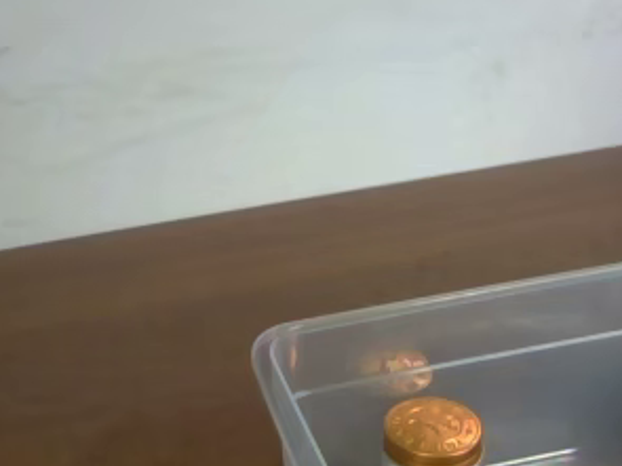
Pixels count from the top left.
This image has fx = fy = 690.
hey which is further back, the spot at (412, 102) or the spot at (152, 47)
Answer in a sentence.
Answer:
Between the spot at (412, 102) and the spot at (152, 47), the object deeper in the scene is the spot at (412, 102).
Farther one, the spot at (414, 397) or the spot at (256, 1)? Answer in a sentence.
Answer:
In this photo, of the spot at (414, 397) and the spot at (256, 1), the more distant one is the spot at (256, 1).
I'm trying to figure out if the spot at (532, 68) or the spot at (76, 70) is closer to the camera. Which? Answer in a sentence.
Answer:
Of the spot at (532, 68) and the spot at (76, 70), the shallower in depth is the spot at (76, 70).
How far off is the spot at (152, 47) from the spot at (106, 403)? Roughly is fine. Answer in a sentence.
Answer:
Measured point to point, the spot at (106, 403) and the spot at (152, 47) are 31 cm apart.
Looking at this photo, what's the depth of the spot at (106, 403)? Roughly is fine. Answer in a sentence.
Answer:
The estimated depth of the spot at (106, 403) from the camera is 39 cm.
